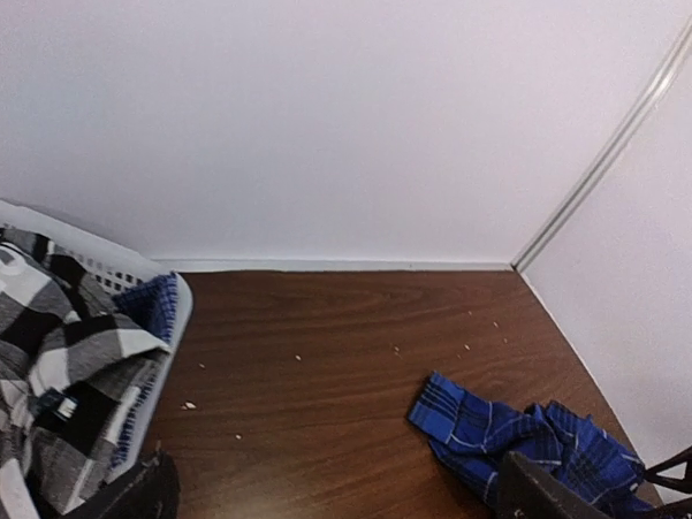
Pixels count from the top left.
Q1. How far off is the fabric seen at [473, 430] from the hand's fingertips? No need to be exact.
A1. 41 centimeters

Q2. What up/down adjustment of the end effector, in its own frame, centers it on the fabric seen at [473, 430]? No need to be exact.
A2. down 27 centimeters

